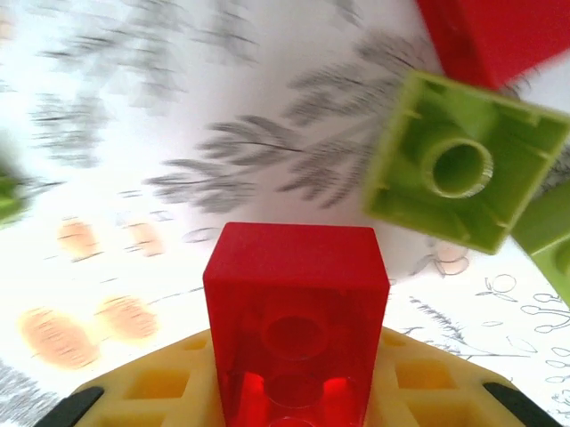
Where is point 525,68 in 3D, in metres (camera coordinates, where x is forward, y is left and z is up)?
(0.054, -0.037, 0.023)

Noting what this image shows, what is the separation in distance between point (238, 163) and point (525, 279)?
9.3 centimetres

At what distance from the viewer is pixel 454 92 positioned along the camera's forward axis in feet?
0.235

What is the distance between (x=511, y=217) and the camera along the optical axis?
0.074 meters

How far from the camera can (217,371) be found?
6.9 cm

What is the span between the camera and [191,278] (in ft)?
0.405

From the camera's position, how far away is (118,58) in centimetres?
9.5

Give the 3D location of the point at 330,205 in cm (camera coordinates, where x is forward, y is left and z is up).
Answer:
(10.3, -1.3, 0.2)

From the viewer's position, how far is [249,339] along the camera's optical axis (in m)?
0.062

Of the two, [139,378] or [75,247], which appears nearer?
[139,378]

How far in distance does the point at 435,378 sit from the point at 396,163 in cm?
4.5

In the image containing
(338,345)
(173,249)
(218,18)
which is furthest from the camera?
(173,249)

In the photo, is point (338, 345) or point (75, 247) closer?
point (338, 345)

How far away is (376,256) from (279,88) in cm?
5.3

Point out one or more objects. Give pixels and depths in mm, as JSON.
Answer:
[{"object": "upturned green brick", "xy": [463, 169], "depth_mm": 75}, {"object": "red brick", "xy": [294, 311], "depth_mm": 59}]

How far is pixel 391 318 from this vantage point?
0.117 meters

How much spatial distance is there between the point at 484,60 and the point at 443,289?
75mm

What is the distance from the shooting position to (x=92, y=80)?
0.099 m
